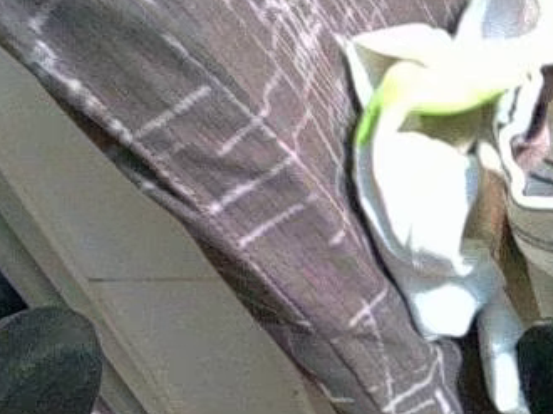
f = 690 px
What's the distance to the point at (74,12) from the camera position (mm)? about 175 millimetres
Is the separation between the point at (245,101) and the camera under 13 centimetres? no
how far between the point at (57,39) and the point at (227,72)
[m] about 0.046 metres
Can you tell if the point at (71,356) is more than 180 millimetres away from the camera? no
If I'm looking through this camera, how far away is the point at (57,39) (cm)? about 17.7 centimetres
